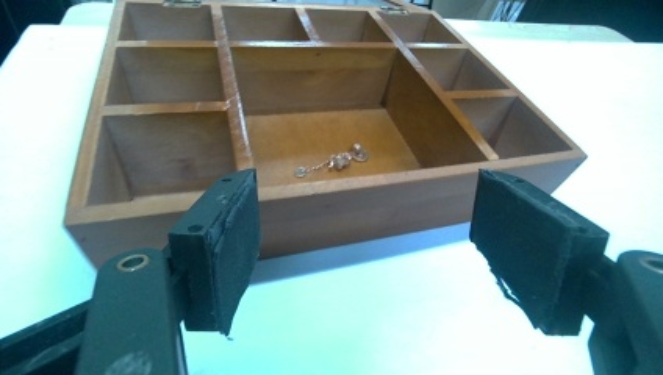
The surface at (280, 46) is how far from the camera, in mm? Roughly 222mm
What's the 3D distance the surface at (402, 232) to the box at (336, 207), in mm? Roughly 60mm
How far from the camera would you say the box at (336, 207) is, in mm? Roughly 158mm
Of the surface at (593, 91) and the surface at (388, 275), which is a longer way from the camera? The surface at (593, 91)
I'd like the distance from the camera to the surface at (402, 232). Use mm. Roughly 200mm
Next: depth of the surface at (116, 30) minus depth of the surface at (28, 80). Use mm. Roughly -41mm
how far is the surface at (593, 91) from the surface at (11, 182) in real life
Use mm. Roughly 520mm
